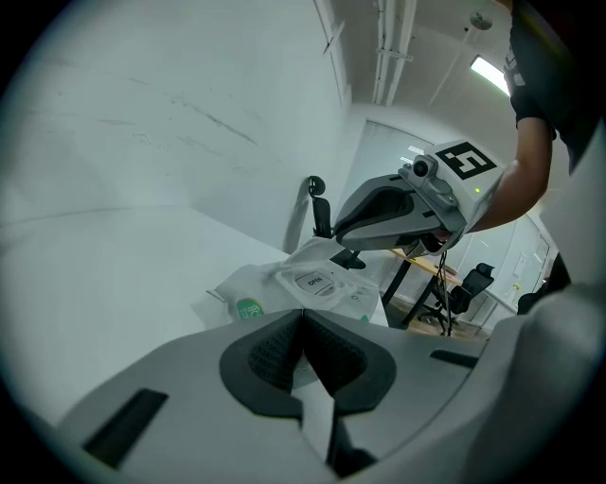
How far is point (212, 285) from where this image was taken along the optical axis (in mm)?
176

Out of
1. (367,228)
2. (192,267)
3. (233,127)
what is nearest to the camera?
(367,228)

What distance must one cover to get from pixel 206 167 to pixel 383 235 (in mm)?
605

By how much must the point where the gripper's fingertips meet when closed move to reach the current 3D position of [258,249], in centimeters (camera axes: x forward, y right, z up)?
(21.2, -11.2, 3.6)

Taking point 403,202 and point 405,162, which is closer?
point 403,202

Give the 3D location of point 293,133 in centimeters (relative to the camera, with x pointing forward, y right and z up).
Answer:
(85.9, -7.6, 75.5)

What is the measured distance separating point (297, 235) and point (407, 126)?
257.1 centimetres

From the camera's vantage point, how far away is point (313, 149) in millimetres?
1268

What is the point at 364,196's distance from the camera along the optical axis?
0.15 m

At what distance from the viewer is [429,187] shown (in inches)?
4.74

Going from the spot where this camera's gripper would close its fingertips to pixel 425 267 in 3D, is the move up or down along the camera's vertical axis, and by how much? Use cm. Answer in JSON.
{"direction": "down", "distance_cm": 18.9}

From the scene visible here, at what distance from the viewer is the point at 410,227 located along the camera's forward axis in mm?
116

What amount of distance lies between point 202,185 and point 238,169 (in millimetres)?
200

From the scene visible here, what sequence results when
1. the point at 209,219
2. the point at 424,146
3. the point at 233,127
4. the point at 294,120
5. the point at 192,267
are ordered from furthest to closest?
the point at 424,146 → the point at 294,120 → the point at 233,127 → the point at 209,219 → the point at 192,267

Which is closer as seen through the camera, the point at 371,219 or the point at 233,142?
the point at 371,219

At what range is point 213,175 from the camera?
19.02 inches

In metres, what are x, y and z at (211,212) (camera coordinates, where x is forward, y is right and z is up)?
(0.547, -0.396, 0.126)

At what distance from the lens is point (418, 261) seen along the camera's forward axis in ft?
3.96

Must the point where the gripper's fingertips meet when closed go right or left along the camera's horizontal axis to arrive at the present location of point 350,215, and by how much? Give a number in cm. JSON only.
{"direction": "right", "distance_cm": 3.8}

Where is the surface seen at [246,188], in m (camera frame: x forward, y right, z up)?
(0.698, -0.301, 0.279)

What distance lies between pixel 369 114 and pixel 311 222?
6.919 feet

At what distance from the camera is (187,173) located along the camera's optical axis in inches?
14.94

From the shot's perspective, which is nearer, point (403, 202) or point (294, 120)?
point (403, 202)

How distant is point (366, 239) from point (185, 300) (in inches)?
8.18

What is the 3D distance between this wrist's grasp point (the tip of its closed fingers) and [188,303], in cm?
14.2

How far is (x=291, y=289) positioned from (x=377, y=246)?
0.10 meters

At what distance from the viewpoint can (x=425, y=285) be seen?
191.7 cm
